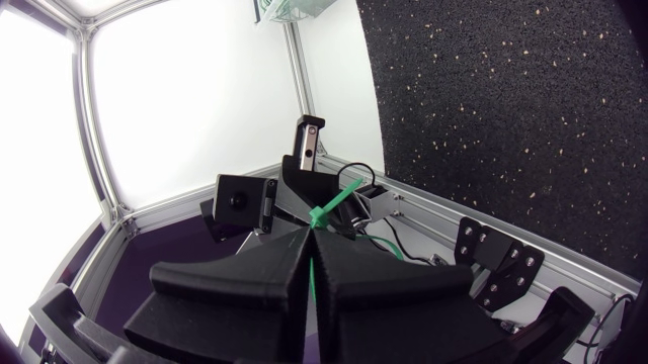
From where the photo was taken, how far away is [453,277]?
0.131 ft

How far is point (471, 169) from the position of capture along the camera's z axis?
0.294m

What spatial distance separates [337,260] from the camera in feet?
0.212

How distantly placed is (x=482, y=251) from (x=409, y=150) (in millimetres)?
234

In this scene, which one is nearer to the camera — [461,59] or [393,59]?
[461,59]

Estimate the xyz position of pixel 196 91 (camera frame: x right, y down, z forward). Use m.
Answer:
(-0.373, -0.252, 0.633)

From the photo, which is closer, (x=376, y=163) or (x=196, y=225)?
(x=376, y=163)

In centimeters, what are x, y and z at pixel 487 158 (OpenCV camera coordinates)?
(24.7, -1.8, 26.2)

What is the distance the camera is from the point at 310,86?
739 mm

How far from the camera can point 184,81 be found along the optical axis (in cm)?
60.8

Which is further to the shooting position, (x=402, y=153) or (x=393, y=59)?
(x=402, y=153)

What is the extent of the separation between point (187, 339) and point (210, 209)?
0.236 meters

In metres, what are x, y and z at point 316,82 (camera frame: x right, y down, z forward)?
(0.006, -0.281, 0.696)

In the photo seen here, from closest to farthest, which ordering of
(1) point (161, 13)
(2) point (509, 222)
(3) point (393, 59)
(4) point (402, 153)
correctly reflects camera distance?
(2) point (509, 222) → (3) point (393, 59) → (4) point (402, 153) → (1) point (161, 13)

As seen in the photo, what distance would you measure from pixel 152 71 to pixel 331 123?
61.3cm

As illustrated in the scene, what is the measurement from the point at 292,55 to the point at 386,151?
480 mm

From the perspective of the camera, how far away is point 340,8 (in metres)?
0.453

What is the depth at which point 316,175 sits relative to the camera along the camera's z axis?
18.2cm

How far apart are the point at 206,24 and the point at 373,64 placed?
22.42 inches

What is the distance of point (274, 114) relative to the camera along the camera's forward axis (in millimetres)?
760

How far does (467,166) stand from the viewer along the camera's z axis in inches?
11.80

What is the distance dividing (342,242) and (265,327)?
52mm

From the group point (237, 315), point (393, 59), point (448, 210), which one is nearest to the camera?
point (237, 315)
